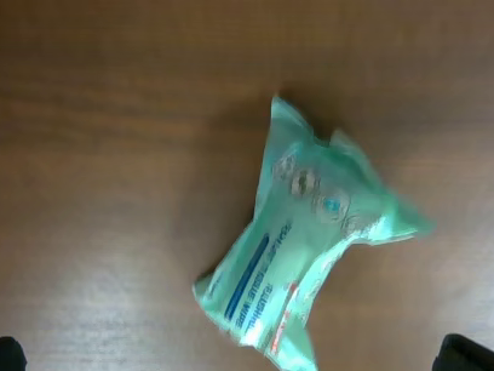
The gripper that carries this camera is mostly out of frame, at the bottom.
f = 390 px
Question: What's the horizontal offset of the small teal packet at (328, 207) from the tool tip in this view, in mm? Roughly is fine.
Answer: right 34 mm

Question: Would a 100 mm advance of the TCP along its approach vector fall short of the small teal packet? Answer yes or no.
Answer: no

